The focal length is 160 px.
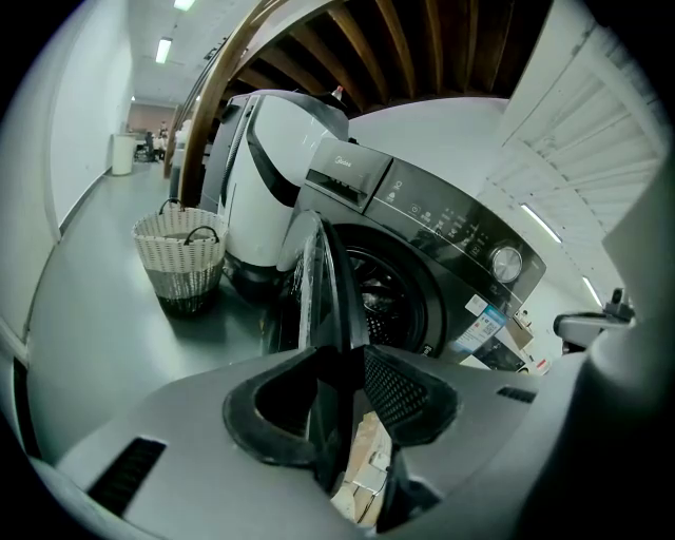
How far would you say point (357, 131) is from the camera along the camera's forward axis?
1.44m

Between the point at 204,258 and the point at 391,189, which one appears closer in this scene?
the point at 391,189

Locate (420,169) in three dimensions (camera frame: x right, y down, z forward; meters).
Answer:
(0.154, -0.188, 0.251)

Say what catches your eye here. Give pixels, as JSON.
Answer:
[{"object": "wicker basket", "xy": [180, 254]}]

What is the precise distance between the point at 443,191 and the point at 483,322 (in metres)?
0.27

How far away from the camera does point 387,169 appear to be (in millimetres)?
277

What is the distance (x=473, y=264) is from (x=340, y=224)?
0.28 meters

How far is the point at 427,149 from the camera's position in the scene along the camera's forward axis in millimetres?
1229

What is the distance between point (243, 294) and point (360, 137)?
1.89m

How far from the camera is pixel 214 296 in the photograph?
2.420 feet

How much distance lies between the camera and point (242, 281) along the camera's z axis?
0.78 meters

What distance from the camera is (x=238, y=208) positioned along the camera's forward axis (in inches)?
24.65

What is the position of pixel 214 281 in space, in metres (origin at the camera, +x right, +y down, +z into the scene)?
(-0.574, 0.055, 0.630)

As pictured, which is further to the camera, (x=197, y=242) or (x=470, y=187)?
(x=470, y=187)

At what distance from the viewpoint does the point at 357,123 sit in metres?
1.41

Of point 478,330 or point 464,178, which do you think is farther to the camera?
point 464,178

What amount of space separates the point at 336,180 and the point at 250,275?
0.66 metres

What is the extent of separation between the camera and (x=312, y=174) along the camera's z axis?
368mm
